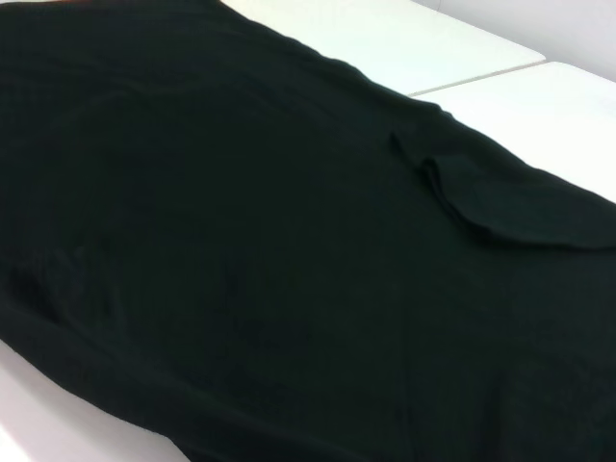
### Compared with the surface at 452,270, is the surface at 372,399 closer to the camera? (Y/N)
Y

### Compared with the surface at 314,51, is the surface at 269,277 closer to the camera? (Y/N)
Y

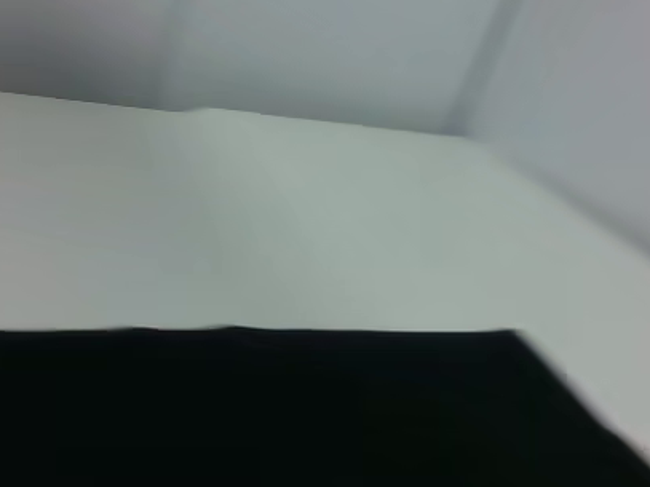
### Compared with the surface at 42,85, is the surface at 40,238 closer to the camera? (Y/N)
Y

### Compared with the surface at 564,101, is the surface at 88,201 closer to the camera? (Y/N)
Y

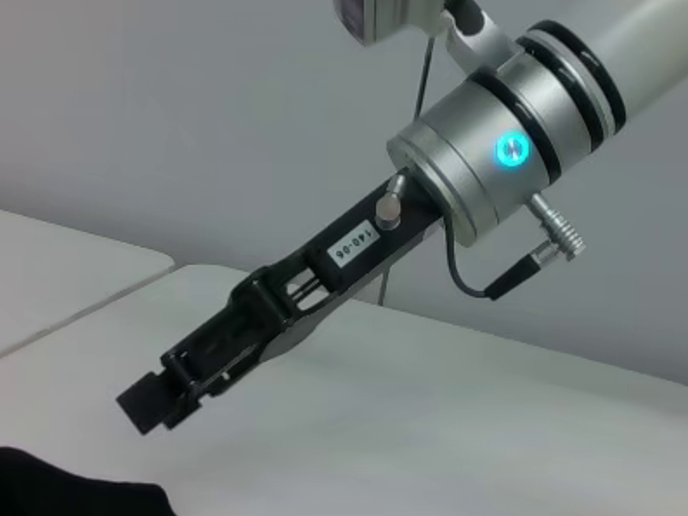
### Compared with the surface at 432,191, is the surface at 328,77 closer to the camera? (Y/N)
N

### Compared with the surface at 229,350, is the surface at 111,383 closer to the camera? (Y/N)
N

